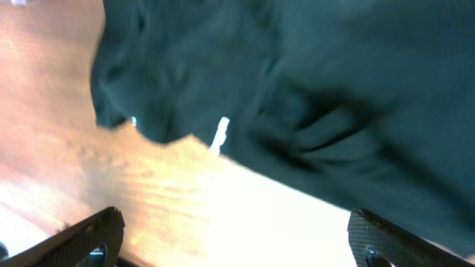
Where does the black fabric at column 337, row 78 sit, left or right, with respect to the gripper?
Options: right | left
Answer: right
Tell me whether the black fabric at column 337, row 78 is above or below the gripper axis in the wrist view, and how far.
Options: up: 33 mm | down: 33 mm
Answer: up: 33 mm
I need the approach-axis distance from the fingertips to the black fabric at column 337, row 78.
Options: 112 mm | 53 mm | 77 mm
Answer: 112 mm
